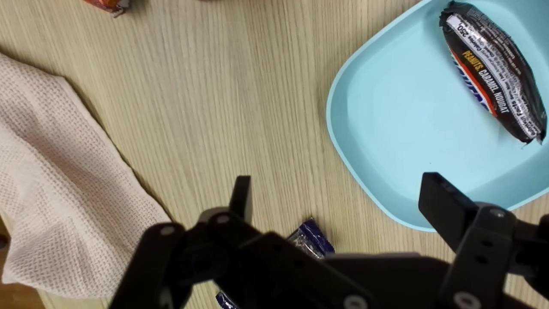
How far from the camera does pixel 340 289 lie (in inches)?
2.84

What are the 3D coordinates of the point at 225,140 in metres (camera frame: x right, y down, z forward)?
(-0.052, -0.011, 0.314)

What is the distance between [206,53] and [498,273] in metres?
0.27

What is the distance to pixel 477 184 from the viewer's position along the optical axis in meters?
0.29

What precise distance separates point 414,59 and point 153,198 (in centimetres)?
29.5

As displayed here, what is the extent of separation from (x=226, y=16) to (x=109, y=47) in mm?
120

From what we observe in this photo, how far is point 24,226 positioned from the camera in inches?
13.24

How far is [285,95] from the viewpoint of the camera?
0.952 ft

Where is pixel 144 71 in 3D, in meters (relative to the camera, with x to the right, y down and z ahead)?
(-0.128, -0.077, 0.302)

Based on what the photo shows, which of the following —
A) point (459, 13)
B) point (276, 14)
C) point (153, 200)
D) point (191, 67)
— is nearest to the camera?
point (459, 13)

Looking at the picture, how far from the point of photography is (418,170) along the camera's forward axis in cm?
29.4

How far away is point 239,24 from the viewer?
0.27m

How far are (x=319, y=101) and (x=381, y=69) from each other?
0.196ft

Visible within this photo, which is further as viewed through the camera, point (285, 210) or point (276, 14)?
point (285, 210)

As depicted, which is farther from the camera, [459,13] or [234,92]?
[234,92]

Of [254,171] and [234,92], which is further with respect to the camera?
[254,171]

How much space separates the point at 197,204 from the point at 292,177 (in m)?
0.11

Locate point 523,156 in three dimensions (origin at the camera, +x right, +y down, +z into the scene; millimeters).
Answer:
(215, 5, 273)

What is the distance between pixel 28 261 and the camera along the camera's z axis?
312mm

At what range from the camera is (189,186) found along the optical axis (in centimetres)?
33.9

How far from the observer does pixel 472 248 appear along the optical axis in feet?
0.28

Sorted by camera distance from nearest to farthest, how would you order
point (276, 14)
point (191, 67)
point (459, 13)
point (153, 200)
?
1. point (459, 13)
2. point (276, 14)
3. point (191, 67)
4. point (153, 200)

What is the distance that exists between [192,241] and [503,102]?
253 mm
